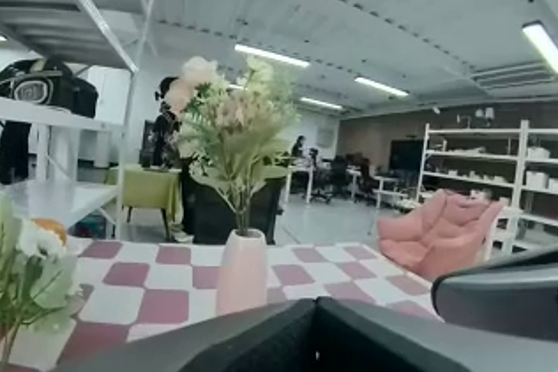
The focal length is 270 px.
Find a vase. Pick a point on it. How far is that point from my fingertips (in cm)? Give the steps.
Where the fingertips would meet: pixel (331, 293), depth ≈ 11.0 cm
Vase: pixel (239, 272), depth ≈ 27.1 cm
Forward = object depth − fingertip depth = 27.1 − 11.0 = 16.1 cm
Right of the fingertips ≈ -8.8 cm
Down from the fingertips ≈ 5.6 cm
Distance = √(forward² + right² + down²) = √(16.1² + (-8.8)² + 5.6²) = 19.2 cm
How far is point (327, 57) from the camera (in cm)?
463.9
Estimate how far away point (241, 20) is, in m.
3.537
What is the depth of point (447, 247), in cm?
144.5
